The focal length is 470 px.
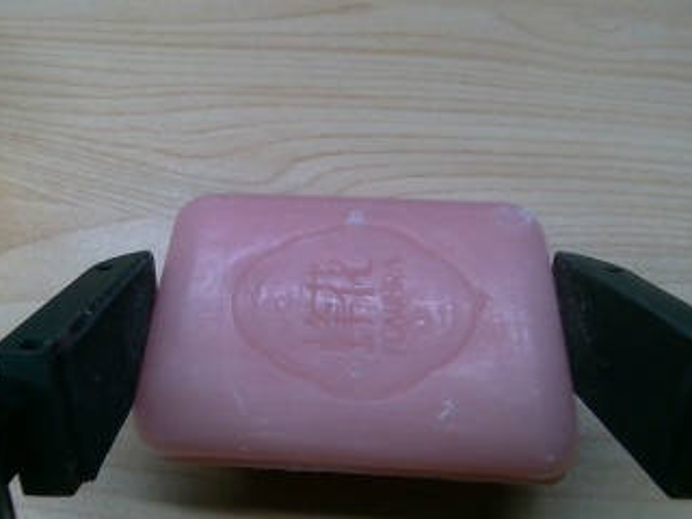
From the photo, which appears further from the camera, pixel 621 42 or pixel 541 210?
pixel 621 42

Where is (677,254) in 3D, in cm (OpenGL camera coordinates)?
(8.6, 0.1, -12.9)

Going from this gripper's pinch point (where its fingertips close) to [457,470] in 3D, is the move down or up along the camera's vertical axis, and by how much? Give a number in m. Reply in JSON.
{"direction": "down", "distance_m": 0.025}

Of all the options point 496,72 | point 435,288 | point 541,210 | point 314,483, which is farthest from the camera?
point 496,72

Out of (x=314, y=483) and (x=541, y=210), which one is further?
(x=541, y=210)

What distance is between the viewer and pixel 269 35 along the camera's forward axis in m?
0.160

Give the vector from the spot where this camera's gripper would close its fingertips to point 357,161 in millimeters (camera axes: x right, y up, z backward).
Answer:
(3, 35, -25)

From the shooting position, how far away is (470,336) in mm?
75

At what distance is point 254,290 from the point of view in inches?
3.04

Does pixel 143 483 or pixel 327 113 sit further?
pixel 327 113

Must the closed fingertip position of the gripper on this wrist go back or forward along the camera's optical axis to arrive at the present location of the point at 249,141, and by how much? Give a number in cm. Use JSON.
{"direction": "forward", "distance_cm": 2.6}

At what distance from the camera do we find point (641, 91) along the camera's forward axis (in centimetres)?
15.4

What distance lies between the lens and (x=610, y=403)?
8.0 cm

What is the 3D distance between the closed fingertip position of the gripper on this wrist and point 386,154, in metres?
0.047

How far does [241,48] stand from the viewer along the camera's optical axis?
15.7 cm

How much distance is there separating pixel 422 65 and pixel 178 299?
0.385 ft

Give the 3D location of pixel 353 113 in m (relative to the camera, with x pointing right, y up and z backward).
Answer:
(0.002, 0.045, -0.145)

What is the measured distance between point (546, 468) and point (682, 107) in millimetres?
135

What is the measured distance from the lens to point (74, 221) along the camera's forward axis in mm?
124

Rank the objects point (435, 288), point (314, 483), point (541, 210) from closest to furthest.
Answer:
point (435, 288) → point (314, 483) → point (541, 210)

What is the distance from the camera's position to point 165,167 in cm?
13.3

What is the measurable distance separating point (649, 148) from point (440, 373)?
0.376 ft

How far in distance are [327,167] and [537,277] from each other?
0.072 metres

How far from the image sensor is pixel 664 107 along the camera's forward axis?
0.152m

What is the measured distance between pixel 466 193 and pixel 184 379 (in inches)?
3.66

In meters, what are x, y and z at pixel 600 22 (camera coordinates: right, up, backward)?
(0.087, 0.082, -0.168)

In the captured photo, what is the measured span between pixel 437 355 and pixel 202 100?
0.114 meters
